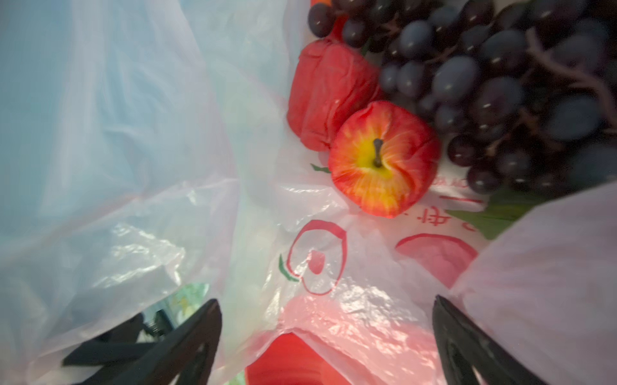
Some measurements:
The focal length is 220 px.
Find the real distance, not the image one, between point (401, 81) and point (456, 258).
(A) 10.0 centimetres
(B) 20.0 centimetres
(A) 10.0 centimetres
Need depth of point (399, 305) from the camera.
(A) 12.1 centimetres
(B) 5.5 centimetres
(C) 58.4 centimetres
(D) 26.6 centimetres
(A) 12.1 centimetres
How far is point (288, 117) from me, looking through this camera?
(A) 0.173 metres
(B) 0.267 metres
(A) 0.173 metres
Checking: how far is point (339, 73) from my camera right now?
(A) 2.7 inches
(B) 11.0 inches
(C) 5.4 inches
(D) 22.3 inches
(C) 5.4 inches
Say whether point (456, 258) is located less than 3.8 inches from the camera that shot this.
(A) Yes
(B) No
(B) No
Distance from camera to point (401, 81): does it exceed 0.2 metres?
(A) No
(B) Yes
(A) No
